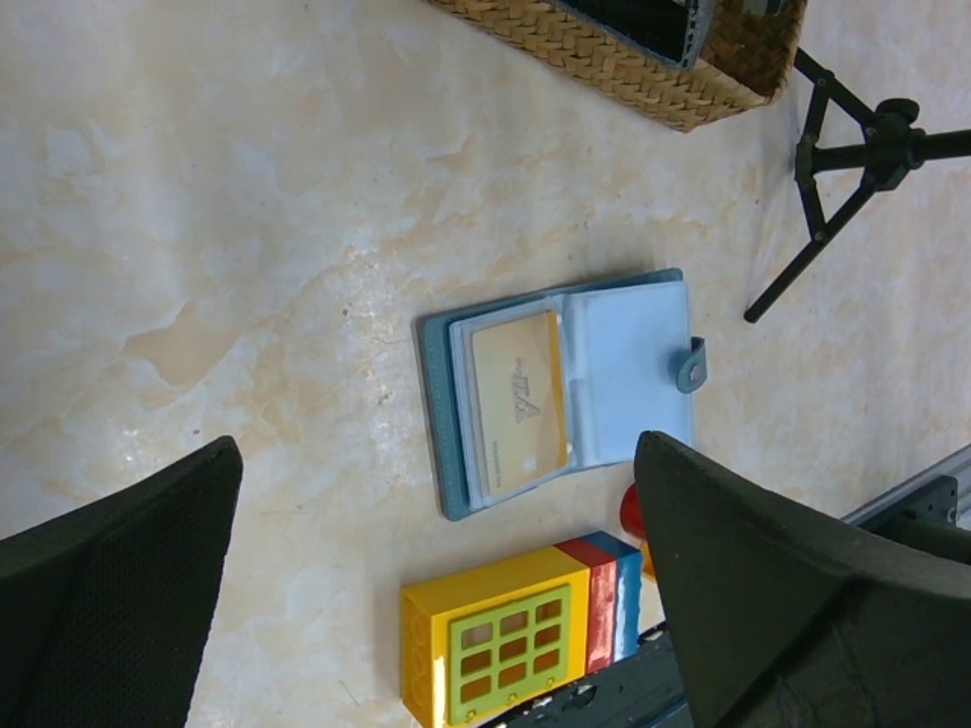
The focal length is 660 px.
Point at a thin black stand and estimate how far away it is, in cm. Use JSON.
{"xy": [897, 147], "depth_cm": 36.7}
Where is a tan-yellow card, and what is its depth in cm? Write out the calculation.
Position in the image: (518, 345)
Endpoints: (513, 320), (527, 482)
Apparent size = √((527 - 513)² + (482 - 320)²) = 163 px
Real size ≈ 8.5 cm
Distance = focal length · real size / apparent size = 660 · 8.5 / 163 = 34.4 cm
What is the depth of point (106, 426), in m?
0.248
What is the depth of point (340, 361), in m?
0.292
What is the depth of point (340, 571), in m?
0.307
